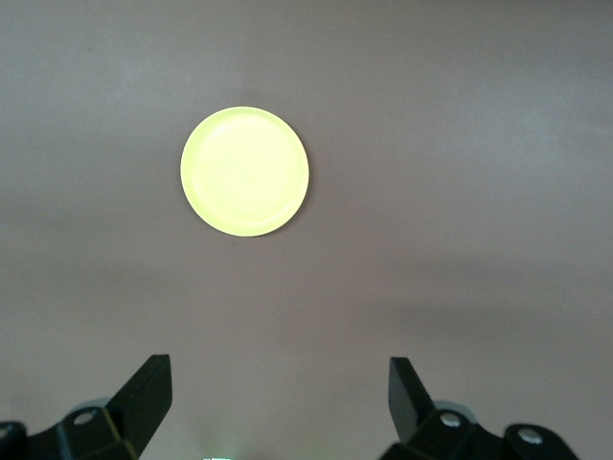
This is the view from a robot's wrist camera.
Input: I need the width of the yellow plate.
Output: approximately 183 mm
